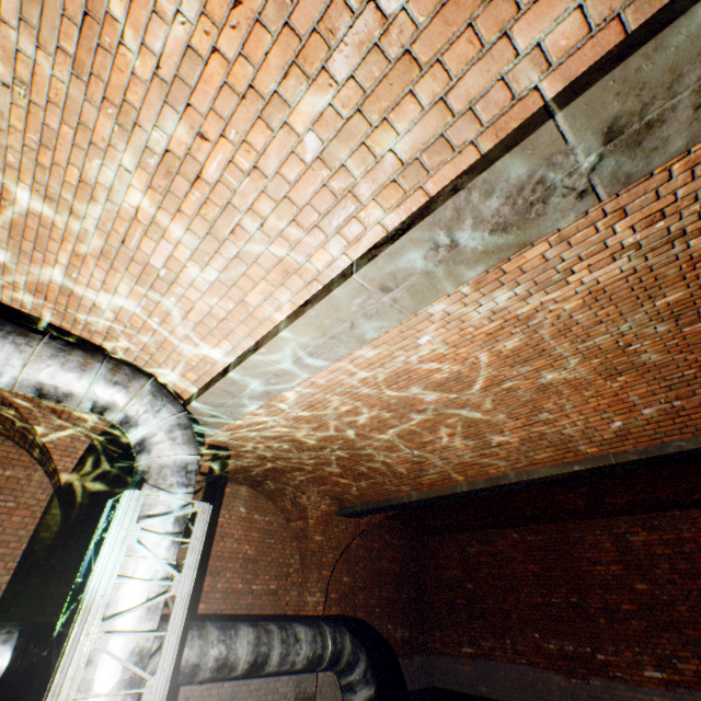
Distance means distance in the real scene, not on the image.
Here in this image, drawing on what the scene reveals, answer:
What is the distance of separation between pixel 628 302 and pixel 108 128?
397 centimetres

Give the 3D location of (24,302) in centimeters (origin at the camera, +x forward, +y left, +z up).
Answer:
(326, 303, 44)

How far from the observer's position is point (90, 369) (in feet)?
10.9

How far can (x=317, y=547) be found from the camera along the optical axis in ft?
28.2

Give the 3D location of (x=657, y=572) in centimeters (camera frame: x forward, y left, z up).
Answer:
(758, -665, -480)

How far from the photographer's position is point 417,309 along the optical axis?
8.13 feet

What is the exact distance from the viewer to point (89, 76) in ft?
5.91

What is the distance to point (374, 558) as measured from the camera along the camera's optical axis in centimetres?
1026

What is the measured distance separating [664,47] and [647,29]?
0.33 feet

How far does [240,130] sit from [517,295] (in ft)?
7.27

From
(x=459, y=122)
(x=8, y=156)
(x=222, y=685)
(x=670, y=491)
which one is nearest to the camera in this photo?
(x=459, y=122)

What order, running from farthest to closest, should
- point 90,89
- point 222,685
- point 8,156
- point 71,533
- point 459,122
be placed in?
point 222,685 → point 71,533 → point 8,156 → point 90,89 → point 459,122

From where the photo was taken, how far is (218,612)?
707 centimetres

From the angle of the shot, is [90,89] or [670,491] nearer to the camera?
[90,89]

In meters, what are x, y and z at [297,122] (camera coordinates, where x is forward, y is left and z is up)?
(1.81, 0.27, 1.18)

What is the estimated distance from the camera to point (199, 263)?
260 centimetres

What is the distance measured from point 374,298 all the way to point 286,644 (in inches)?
220

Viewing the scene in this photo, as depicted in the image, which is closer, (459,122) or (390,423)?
(459,122)

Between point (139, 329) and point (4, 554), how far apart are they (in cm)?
527

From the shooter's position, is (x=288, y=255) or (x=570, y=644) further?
(x=570, y=644)

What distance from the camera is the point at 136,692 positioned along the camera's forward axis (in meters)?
2.72

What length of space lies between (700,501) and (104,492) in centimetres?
1166

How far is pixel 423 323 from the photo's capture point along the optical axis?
2.95 metres
